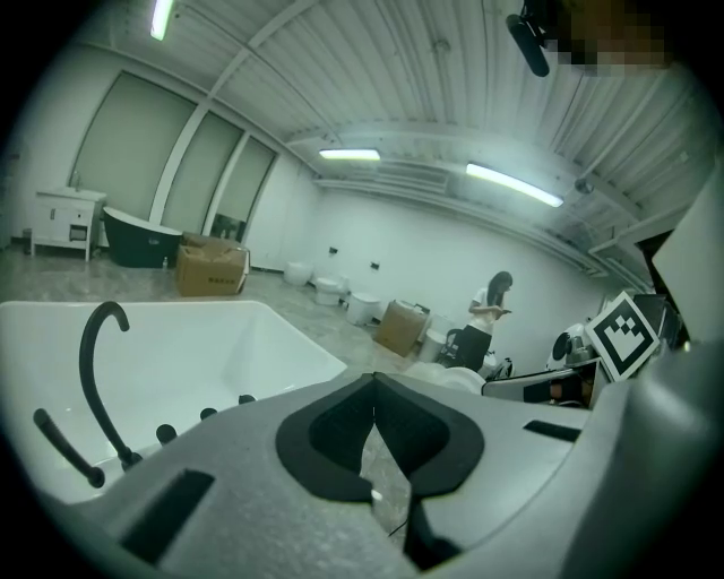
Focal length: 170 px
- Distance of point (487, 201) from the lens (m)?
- Looks like 2.460 m.
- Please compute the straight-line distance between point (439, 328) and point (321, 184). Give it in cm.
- That's roughly 424.2 cm.
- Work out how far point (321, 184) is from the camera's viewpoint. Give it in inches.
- Somewhere near 152.6 in.
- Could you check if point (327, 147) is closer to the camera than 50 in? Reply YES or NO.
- NO.
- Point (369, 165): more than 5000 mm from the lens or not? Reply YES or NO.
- NO.
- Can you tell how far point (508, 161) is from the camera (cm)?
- Close to 142.7 cm.
